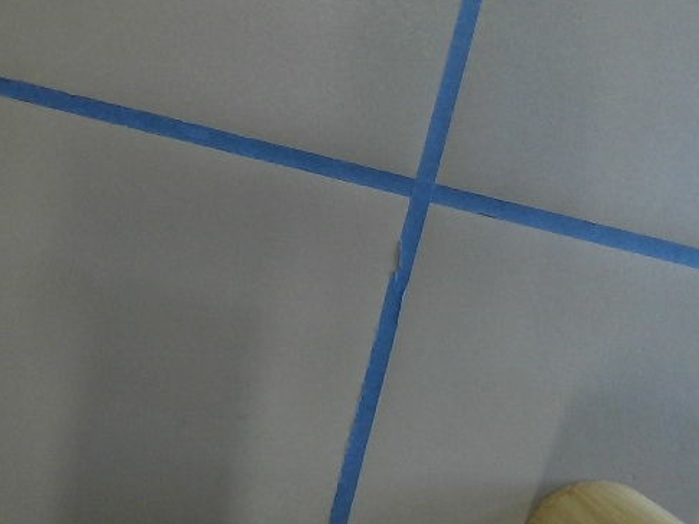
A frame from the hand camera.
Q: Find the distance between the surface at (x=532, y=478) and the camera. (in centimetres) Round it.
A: 35 centimetres.
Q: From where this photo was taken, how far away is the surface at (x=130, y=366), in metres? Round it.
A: 0.34 metres.
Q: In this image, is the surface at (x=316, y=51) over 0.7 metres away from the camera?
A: No.
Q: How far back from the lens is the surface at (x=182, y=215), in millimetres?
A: 347 millimetres.
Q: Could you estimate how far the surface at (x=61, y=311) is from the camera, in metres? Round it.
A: 0.34 metres.
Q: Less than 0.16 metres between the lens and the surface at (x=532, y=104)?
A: No.
